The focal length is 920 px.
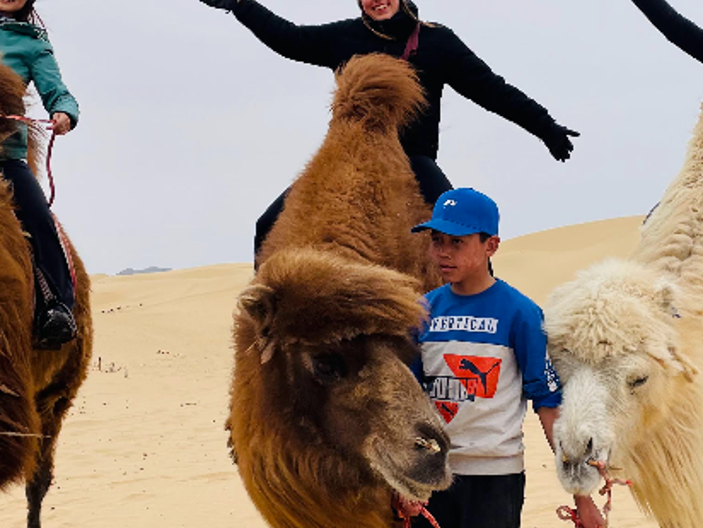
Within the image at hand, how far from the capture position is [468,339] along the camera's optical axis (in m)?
3.24

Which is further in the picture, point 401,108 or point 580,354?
point 401,108

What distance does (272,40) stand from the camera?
536 centimetres

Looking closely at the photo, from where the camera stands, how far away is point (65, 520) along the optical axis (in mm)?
8451

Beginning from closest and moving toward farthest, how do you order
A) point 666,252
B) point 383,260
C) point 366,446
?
point 366,446, point 383,260, point 666,252

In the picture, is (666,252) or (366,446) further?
(666,252)

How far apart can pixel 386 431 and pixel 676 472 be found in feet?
5.69

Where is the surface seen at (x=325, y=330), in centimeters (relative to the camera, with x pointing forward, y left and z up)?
(320, 9, -23)

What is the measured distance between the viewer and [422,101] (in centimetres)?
477

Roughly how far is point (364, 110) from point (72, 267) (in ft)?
7.02

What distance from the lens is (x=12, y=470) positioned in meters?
4.24

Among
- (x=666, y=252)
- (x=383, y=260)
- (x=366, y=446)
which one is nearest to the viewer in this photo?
(x=366, y=446)

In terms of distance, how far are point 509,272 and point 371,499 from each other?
3276 centimetres

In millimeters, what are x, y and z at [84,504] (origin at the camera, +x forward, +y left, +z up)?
(9105, 2529, -2295)

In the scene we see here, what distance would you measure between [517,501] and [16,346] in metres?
2.40

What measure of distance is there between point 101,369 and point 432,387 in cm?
1732

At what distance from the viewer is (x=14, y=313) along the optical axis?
429 cm

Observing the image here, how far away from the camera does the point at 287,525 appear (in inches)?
135

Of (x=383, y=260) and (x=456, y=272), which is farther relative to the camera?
(x=383, y=260)

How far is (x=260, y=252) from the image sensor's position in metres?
4.61

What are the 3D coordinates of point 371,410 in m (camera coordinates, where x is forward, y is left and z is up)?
(3.11, -0.07, -0.49)

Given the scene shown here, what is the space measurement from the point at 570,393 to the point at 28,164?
3.22m

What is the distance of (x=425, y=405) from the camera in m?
3.03
